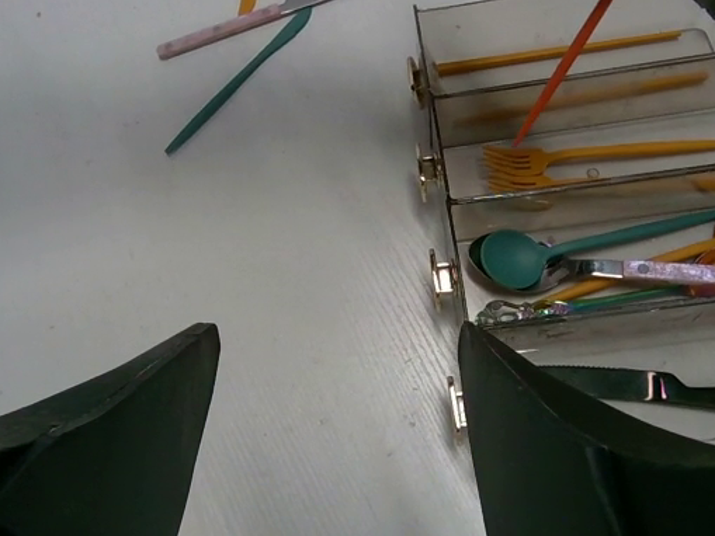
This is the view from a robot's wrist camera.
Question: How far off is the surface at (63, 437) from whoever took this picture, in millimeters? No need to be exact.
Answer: 74

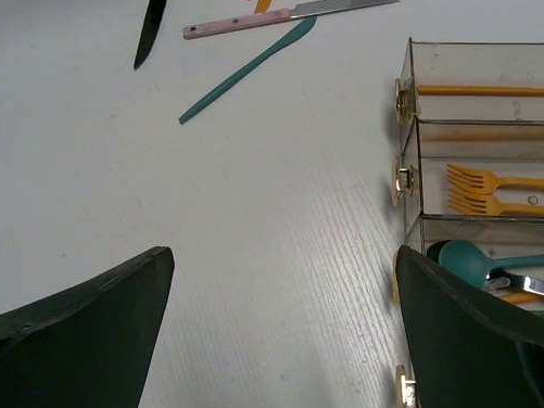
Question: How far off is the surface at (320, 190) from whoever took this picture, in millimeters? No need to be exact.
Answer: 379

